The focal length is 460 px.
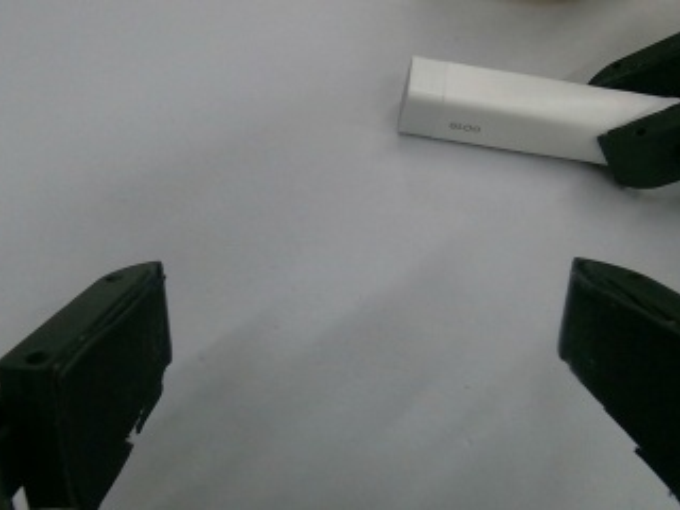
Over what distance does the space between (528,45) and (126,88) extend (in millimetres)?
163

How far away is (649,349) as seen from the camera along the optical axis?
0.067 m

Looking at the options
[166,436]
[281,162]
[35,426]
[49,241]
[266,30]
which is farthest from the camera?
[266,30]

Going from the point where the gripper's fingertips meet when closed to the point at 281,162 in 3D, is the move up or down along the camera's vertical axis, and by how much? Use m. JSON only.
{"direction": "up", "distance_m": 0.039}

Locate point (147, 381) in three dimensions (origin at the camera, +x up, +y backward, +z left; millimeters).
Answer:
(-23, -83, 36)

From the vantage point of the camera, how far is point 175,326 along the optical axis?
0.412 feet

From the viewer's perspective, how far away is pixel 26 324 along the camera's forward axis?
4.78 inches

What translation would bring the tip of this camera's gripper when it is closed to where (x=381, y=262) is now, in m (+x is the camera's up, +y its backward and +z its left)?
(0.005, -0.028, -0.009)

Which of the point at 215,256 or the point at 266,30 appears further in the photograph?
the point at 266,30

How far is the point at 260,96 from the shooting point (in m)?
0.169

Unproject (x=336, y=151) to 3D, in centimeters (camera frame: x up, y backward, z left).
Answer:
(3.6, -16.0, 0.1)

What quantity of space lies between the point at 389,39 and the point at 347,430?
0.504 feet

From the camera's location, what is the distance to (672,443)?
0.065 m

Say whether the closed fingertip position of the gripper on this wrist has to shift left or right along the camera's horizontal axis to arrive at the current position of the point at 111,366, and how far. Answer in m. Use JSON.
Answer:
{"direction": "left", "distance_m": 0.040}

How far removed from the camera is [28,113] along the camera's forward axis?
0.507ft

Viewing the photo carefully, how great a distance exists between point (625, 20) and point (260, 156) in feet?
0.594

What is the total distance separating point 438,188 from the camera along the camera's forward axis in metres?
0.157

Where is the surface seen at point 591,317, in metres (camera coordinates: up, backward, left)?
(-0.010, -0.078, -0.041)

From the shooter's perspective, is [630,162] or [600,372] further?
[630,162]

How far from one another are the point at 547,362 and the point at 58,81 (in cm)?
18.9

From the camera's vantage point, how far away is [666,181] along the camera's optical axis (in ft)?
0.500

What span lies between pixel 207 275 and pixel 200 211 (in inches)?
0.89

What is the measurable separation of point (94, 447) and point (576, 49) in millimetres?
224

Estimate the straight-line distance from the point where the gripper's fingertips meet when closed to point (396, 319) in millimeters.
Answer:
26

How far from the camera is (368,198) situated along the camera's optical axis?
0.499 feet

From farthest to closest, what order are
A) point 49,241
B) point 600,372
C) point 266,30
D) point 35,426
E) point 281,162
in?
point 266,30 > point 281,162 > point 49,241 > point 600,372 > point 35,426

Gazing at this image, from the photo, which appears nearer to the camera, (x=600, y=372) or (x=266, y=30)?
(x=600, y=372)
